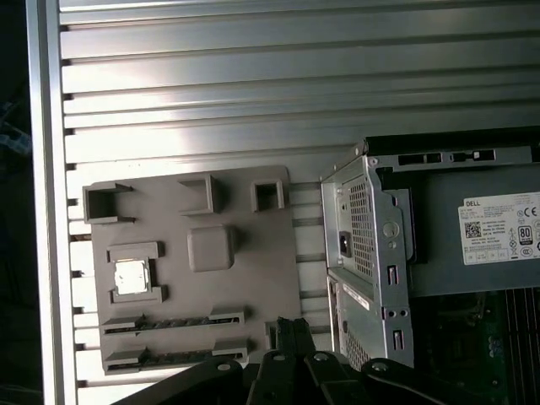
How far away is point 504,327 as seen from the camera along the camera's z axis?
1.142 ft

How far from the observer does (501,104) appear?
0.373 meters

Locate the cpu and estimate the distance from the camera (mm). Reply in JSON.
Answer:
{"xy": [131, 277], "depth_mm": 347}

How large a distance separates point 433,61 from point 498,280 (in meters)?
0.270

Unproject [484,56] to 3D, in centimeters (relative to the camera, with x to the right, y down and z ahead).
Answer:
(24.5, -17.2, 37.5)

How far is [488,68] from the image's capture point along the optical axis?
37.4 centimetres

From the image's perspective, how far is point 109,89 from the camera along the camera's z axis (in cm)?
37.3

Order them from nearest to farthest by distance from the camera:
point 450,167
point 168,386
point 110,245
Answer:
1. point 168,386
2. point 450,167
3. point 110,245

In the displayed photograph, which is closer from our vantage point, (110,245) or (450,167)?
(450,167)

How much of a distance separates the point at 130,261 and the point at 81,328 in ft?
0.328

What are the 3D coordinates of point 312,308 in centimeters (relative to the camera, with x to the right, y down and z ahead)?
(4.8, 10.8, 36.4)

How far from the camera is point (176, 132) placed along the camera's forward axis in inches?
14.62

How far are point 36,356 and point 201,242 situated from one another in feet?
4.417

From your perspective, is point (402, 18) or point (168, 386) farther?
point (402, 18)

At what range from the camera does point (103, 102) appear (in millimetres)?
373

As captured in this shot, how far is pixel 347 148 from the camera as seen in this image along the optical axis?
37.1 cm

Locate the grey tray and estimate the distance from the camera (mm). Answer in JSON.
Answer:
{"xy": [253, 287], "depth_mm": 360}

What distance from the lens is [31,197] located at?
1.183 meters

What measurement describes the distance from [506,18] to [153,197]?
44.5 centimetres
